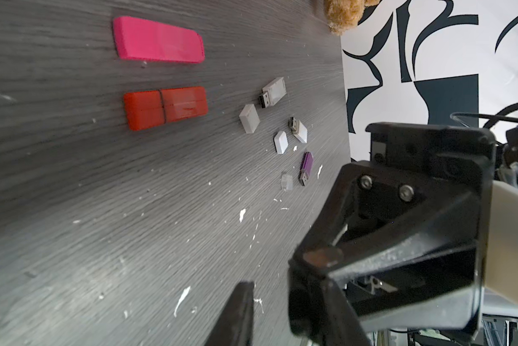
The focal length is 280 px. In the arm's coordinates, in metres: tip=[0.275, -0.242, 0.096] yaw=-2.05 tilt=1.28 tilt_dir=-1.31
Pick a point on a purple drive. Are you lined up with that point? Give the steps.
Purple drive: pixel (306, 166)
Spot straight below the gripper: (282, 298)
Gap right in the image ≈ 0.258 m
Gap up in the image ≈ 0.080 m
Image right, in the arm's axes = (cos(yaw), sin(yaw)) = (cos(-2.05), sin(-2.05)) = (-0.461, -0.887)
Image up, in the arm's axes = (-sin(yaw), cos(yaw)) = (0.887, -0.461)
Move = gap right · image right + gap up · image up = 0.258 · (-0.461, -0.887) + 0.080 · (0.887, -0.461) = (-0.048, -0.266) m
Target = tip + move = (0.275, -0.242) + (-0.048, -0.266) = (0.227, -0.508) m
Length of the move = √((-0.048)² + (-0.266)²) = 0.270 m
Lined up (within 0.02 m)? 0.270 ≥ 0.02, so no
